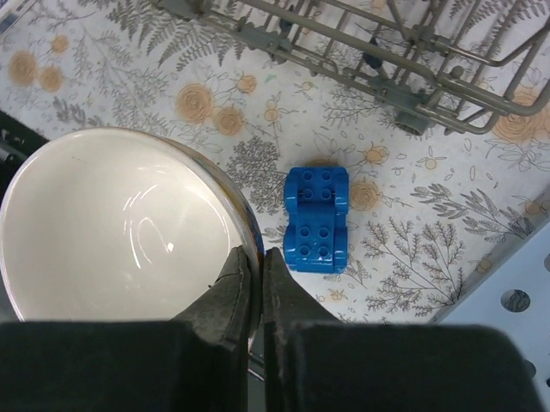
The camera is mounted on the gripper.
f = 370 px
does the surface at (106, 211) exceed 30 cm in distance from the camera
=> no
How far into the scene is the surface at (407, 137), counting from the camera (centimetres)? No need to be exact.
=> 34
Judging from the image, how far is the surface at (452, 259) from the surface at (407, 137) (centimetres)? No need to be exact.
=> 12
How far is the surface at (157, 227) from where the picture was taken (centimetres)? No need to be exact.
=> 19
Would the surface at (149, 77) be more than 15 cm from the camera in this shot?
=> yes
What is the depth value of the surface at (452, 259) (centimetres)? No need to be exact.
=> 33
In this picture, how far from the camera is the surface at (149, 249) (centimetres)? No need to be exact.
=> 19
